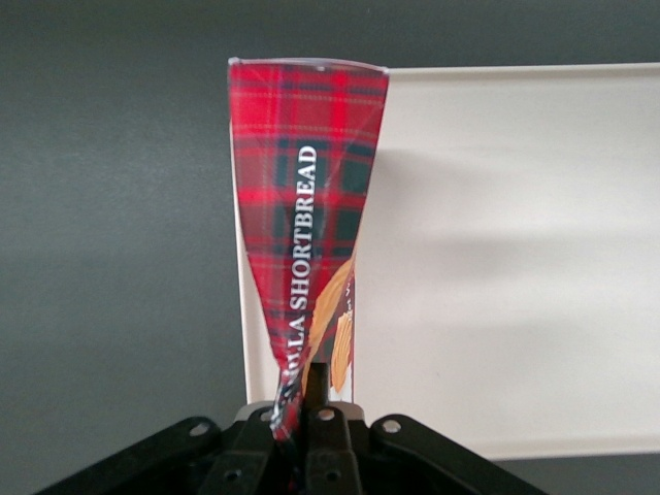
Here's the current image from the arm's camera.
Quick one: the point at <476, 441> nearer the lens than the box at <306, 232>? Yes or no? no
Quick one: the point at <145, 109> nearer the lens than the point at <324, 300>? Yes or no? no
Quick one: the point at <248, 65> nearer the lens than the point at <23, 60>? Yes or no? yes
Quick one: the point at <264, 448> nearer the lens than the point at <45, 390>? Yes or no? yes
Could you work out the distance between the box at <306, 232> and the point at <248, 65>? 4.4 cm
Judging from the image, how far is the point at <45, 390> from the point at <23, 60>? 22.4 cm
